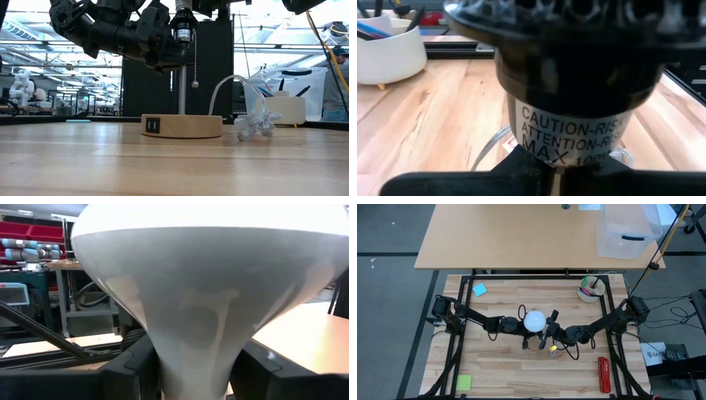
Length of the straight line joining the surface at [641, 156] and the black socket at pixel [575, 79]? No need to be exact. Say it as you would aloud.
Twenty-four centimetres.
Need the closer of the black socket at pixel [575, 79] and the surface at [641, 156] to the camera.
The black socket at pixel [575, 79].
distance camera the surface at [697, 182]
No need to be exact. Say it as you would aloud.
Four centimetres.
